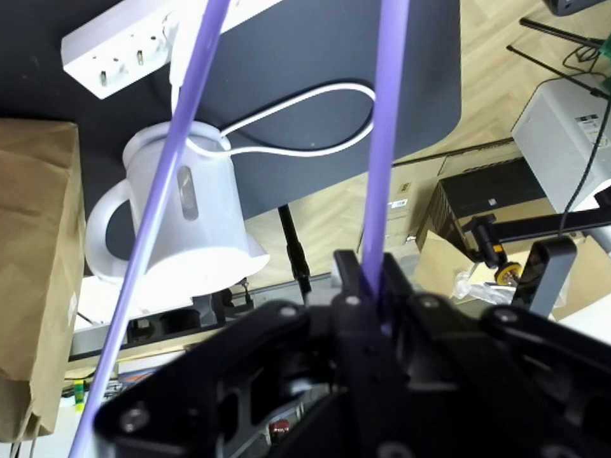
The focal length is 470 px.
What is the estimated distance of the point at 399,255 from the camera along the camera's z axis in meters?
3.435

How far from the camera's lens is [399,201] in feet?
8.654

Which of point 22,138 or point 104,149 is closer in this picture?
point 22,138

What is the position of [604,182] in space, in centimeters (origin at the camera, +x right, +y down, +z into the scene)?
(112.2, -17.4, 181.9)

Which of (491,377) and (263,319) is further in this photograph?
(263,319)

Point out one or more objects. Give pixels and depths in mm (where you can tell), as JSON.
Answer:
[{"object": "white kettle", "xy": [214, 219], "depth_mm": 503}, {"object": "blue coat hanger", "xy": [384, 126]}, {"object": "white power strip", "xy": [116, 54], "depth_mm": 411}, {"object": "bench", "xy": [425, 83], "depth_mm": 615}]

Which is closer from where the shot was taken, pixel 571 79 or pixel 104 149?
pixel 104 149

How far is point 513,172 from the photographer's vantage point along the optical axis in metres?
2.502

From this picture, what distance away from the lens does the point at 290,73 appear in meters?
0.532

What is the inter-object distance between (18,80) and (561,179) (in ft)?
6.943

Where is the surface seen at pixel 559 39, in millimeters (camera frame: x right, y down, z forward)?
(959, -719, 1831)

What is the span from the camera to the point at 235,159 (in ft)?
2.120

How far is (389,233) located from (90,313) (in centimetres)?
200.0

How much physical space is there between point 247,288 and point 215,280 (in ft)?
8.386

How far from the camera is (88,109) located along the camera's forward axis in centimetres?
49.6

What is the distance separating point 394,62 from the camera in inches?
5.70

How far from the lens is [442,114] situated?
27.04 inches

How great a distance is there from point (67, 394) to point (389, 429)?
1919 mm
